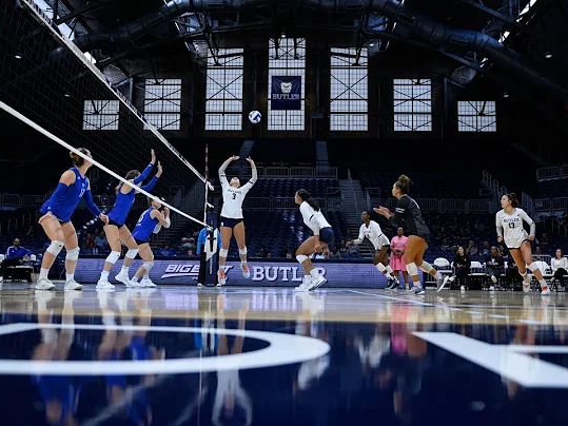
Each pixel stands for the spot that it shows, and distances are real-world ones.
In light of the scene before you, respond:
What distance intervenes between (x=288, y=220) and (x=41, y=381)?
21.9 metres

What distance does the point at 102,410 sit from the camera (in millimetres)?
803

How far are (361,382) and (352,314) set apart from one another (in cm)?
212

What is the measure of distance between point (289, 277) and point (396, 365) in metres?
12.7

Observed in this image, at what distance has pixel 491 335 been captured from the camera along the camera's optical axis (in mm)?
2080

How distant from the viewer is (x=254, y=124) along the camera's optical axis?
28.1m

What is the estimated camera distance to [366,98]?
93.3ft

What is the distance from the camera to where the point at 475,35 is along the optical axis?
21.0 meters

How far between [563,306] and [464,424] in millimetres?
4845

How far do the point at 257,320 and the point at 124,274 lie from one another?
7115mm

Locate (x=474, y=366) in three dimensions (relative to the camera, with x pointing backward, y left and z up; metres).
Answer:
(-1.30, -0.43, -0.35)

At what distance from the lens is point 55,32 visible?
17.3ft

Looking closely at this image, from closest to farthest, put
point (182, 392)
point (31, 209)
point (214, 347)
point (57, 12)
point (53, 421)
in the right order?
point (53, 421) < point (182, 392) < point (214, 347) < point (57, 12) < point (31, 209)

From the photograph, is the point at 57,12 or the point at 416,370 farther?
the point at 57,12

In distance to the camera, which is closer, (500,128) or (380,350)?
(380,350)

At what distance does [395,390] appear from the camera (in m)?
1.00

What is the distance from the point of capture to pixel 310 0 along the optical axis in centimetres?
2040

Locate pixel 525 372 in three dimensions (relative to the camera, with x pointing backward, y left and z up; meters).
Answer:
(-1.24, -0.52, -0.34)

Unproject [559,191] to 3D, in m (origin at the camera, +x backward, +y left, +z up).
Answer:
(-25.47, -12.07, 0.95)

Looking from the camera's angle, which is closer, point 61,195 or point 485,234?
point 61,195

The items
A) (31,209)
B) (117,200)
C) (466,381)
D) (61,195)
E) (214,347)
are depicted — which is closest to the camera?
(466,381)

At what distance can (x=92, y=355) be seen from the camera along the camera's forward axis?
4.37 ft

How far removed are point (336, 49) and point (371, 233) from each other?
1910 centimetres
